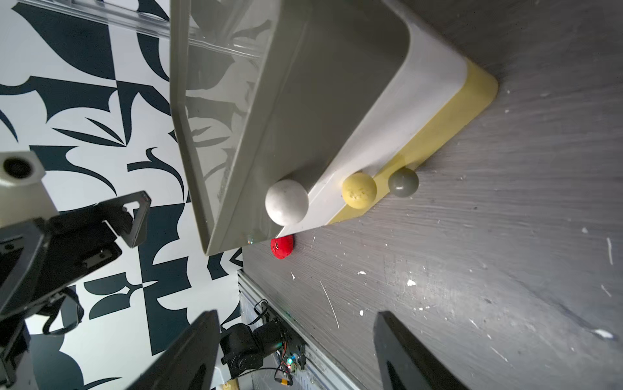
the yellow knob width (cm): 2.8
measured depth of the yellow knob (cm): 17.8
